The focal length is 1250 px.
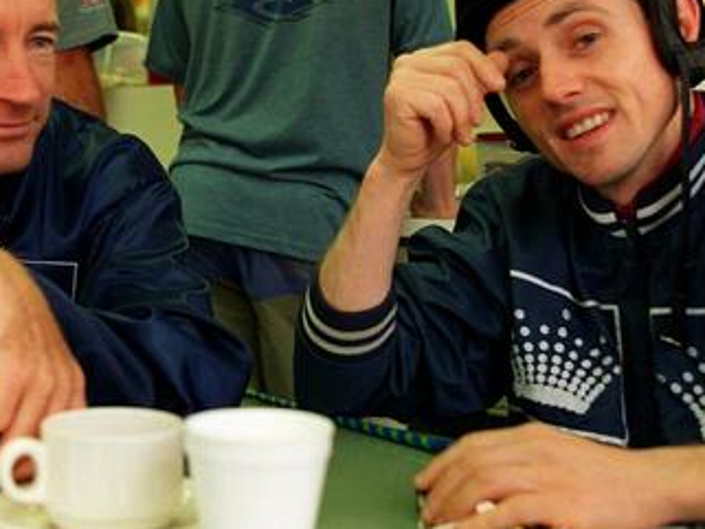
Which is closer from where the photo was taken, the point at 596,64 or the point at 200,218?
the point at 596,64

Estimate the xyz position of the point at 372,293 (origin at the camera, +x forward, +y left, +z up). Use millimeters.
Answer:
(1345, -21, -30)

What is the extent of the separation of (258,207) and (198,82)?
32cm

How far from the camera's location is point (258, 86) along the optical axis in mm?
2209

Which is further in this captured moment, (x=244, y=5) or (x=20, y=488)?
(x=244, y=5)

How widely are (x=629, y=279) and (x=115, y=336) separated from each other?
540 millimetres

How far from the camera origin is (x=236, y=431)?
720mm

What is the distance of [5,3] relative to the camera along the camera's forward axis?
1.29 meters

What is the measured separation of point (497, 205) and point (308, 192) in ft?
2.27

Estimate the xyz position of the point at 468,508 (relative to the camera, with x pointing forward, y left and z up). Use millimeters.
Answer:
(877, -79, -167)

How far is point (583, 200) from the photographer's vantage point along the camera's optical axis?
140cm

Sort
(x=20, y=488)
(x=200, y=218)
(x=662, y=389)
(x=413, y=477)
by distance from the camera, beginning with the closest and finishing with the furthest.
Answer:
(x=20, y=488) < (x=413, y=477) < (x=662, y=389) < (x=200, y=218)

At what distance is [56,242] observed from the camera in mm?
1361

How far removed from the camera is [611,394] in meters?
1.32

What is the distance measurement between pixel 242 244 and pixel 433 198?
368 mm

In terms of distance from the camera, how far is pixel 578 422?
52.5 inches

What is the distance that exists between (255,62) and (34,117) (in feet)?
3.04

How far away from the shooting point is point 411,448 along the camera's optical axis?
3.78 feet

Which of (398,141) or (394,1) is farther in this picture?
(394,1)

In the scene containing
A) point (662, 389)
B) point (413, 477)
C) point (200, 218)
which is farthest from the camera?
point (200, 218)

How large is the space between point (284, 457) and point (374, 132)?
158 centimetres

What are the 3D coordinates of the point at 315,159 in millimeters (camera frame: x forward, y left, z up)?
(2145, 64, 181)

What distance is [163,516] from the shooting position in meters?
0.78
